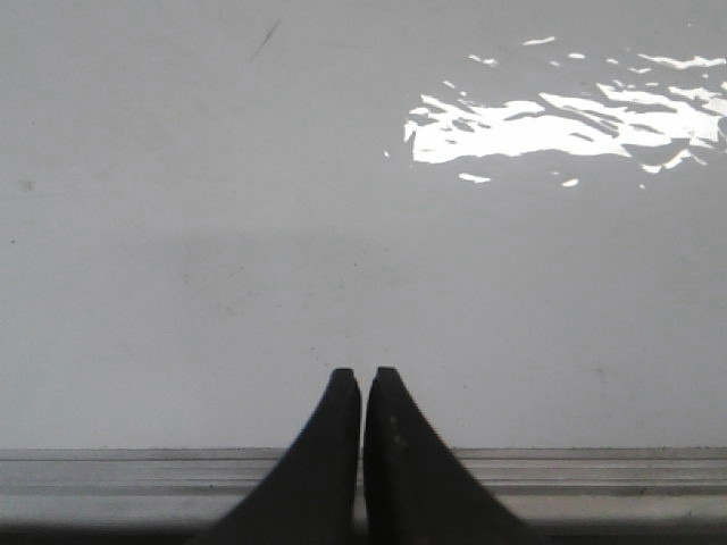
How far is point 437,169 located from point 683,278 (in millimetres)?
76

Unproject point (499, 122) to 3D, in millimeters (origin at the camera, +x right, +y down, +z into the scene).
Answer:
(42, -40, 176)

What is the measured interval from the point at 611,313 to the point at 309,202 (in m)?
0.094

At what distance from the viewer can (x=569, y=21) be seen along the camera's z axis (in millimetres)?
183

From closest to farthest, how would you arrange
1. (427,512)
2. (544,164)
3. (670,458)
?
(427,512), (670,458), (544,164)

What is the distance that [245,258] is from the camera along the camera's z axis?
0.172 m

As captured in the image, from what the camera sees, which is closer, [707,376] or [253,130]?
[707,376]

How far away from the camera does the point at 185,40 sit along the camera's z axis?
0.626 feet

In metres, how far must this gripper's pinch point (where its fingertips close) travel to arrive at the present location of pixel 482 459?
0.053

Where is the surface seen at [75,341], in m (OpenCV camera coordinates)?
(-0.086, 0.027, 0.169)

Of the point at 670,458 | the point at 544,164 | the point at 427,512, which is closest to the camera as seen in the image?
the point at 427,512

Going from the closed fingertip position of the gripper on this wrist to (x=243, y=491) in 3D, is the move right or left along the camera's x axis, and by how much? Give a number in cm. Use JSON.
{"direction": "left", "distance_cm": 3.1}

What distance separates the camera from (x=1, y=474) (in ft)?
0.506

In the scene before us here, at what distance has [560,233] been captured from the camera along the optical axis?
0.166m

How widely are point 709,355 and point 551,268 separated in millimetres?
47

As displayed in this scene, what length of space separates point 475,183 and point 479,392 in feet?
0.204

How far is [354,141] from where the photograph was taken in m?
0.179

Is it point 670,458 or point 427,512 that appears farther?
point 670,458

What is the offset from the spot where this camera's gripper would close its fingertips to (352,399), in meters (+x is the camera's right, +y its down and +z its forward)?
(-0.002, -0.007, -0.019)

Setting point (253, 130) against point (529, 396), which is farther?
point (253, 130)

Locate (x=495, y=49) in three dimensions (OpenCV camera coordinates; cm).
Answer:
(4.3, -6.5, 18.3)

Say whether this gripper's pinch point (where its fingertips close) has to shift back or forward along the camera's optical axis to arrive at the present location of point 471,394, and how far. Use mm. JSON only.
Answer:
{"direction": "forward", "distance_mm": 41}

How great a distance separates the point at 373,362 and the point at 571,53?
116 millimetres

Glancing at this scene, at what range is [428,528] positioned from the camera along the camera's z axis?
64 mm

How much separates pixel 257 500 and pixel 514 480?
0.330 ft

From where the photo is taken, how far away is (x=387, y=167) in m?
0.176

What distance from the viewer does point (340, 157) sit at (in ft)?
0.585
